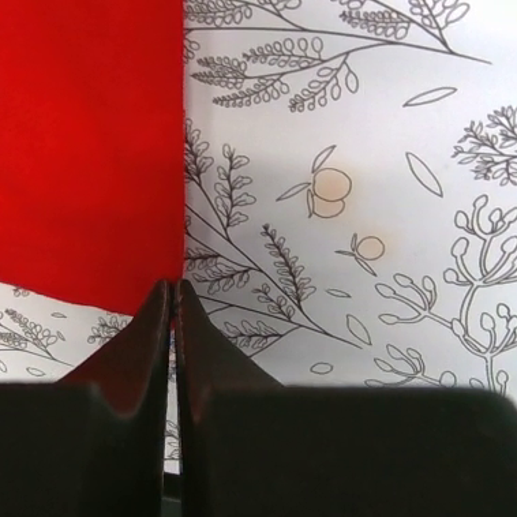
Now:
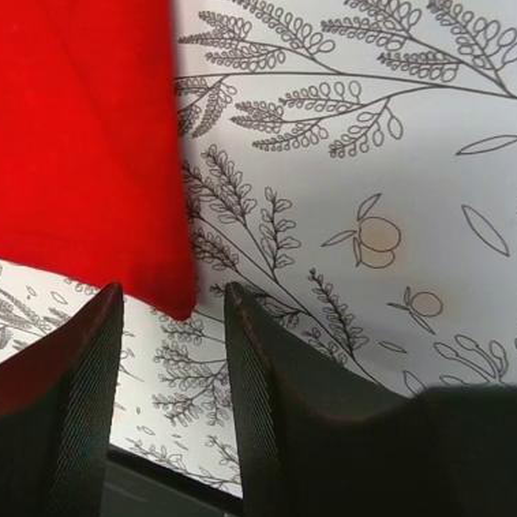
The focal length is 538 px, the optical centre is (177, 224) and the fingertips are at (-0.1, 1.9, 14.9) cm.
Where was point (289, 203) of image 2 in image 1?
[247, 160]
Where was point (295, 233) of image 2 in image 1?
[251, 190]
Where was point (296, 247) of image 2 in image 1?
[251, 203]
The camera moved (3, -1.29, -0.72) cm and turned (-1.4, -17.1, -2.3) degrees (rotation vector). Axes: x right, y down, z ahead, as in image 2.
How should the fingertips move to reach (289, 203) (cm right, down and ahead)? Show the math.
Match in image 1: (247, 160)
Lens distortion: small
With the camera's turn undone = (247, 160) rotated by (1.4, 17.1, 2.3) degrees = (426, 147)
Disparity in x = 426 - 289 = 137 px
Pixels from centre = 426 - 177 = 249 px
Depth = (focal length · move right - pixels from centre · move ahead) / disparity = (538 · 3 - 249 · (-0.72)) / 137 = (1614 - (-179.28)) / 137 = 1793.28 / 137 = 13.1 cm
Right of the camera = (x - centre x) · depth / focal length = (289 - 177) · 13.1 / 538 = 2.7 cm
Down from the camera = (y - centre y) · depth / focal length = (203 - 224) · 13.1 / 538 = -0.5 cm
Offset = (right, down, depth) - fingertips = (2.7, -0.5, 13.1) - (-0.1, 1.9, 14.9) = (2.8, -2.4, -1.8) cm
Between the fingers? no
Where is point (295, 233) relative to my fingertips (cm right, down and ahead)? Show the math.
Match in image 1: (251, 190)
Lens distortion: small
With the camera's turn undone = (251, 190) rotated by (1.4, 17.1, 2.3) degrees = (429, 180)
Disparity in x = 429 - 295 = 134 px
Pixels from centre = 429 - 177 = 252 px
Depth = (focal length · move right - pixels from centre · move ahead) / disparity = (538 · 3 - 252 · (-0.72)) / 134 = (1614 - (-181.44)) / 134 = 1795.44 / 134 = 13.4 cm
Right of the camera = (x - centre x) · depth / focal length = (295 - 177) · 13.4 / 538 = 2.9 cm
Down from the camera = (y - centre y) · depth / focal length = (233 - 224) · 13.4 / 538 = 0.2 cm
Offset = (right, down, depth) - fingertips = (2.9, 0.2, 13.4) - (-0.1, 1.9, 14.9) = (3.0, -1.7, -1.5) cm
Between the fingers? no
